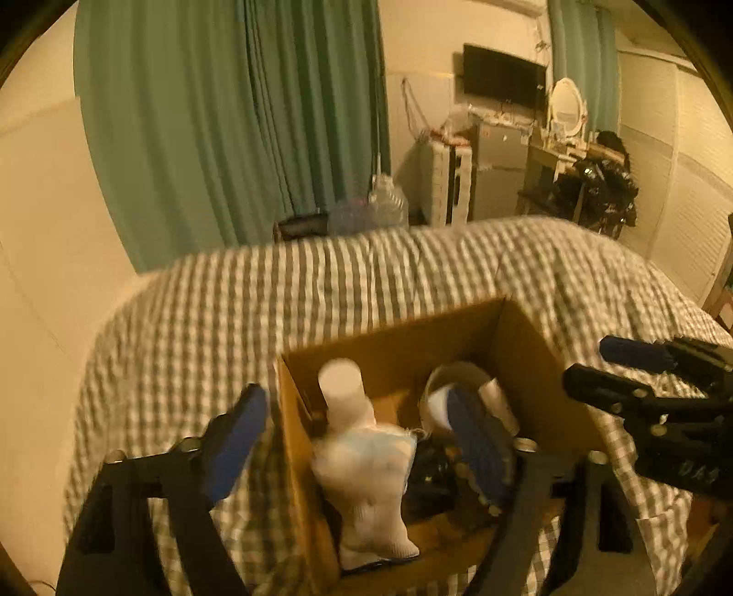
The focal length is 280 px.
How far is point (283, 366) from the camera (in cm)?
21.7
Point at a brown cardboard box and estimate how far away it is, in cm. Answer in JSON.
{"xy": [492, 333], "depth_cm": 27.6}
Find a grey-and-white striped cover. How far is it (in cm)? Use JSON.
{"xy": [174, 359], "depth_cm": 26.9}
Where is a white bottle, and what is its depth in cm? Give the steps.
Location: (339, 377)
Edges: (325, 399), (364, 390)
Span in the image = √((364 − 325)² + (399 − 390)²) = 40 px
Actual span ≈ 3.1 cm
Depth = focal length × actual span / span in the image = 280 × 3.1 / 40 = 21.7 cm
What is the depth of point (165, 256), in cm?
81.9
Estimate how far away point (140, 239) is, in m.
0.670
